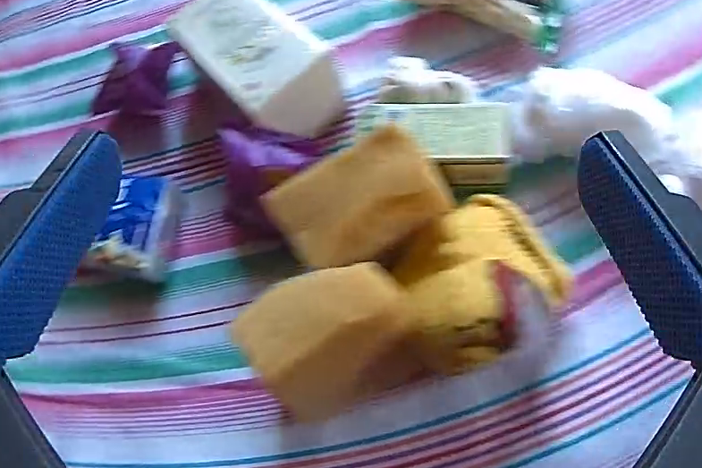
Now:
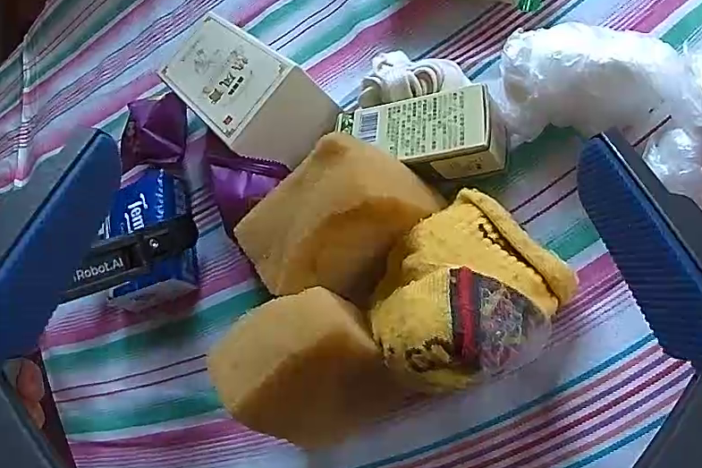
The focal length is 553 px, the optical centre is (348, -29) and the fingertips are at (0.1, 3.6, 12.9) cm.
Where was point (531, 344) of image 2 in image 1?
[538, 336]
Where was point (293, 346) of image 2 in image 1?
[347, 316]
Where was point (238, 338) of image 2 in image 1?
[278, 304]
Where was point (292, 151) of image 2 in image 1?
[308, 128]
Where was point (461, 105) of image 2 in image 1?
[486, 119]
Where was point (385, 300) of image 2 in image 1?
[422, 280]
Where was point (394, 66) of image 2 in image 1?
[413, 71]
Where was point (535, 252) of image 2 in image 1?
[548, 256]
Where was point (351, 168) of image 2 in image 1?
[413, 157]
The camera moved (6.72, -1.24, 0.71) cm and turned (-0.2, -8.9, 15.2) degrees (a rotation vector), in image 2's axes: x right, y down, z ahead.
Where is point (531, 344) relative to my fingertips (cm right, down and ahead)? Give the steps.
Match in image 1: (538, 336)
Lens distortion: too large to triangulate
Depth by eye ~ 13.5 cm
Right of the camera ~ 5.7 cm
Down from the camera ~ 11.6 cm
Offset = (right, down, depth) - fingertips = (5.7, 11.6, 13.5) - (0.1, 3.6, 12.9) = (5.6, 8.0, 0.6) cm
Between the fingers? no
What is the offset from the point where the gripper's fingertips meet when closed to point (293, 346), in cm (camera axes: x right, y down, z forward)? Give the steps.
Match in image 1: (347, 316)
Lens distortion: too large to triangulate
Depth by eye ~ 13.9 cm
Right of the camera ~ -1.7 cm
Down from the camera ~ 11.4 cm
Offset = (right, down, depth) - fingertips = (-1.7, 11.4, 13.9) - (0.1, 3.6, 12.9) = (-1.8, 7.8, 1.0) cm
Between the fingers? no
